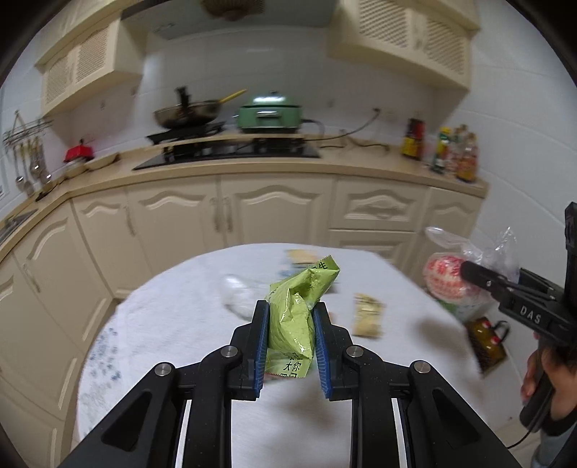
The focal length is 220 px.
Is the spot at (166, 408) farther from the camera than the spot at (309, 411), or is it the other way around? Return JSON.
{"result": "spot at (309, 411)"}
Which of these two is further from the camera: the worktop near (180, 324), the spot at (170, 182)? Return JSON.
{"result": "spot at (170, 182)"}
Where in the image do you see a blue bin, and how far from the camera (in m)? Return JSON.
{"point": null, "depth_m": null}
